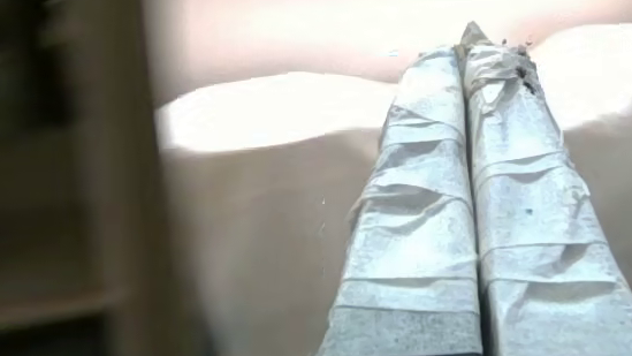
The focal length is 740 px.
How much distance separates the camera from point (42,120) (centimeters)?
95.5 cm
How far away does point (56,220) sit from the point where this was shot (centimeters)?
95.0 cm
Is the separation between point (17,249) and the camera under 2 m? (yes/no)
yes
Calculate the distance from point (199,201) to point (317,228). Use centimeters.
11.6 cm
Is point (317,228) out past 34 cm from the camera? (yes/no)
yes
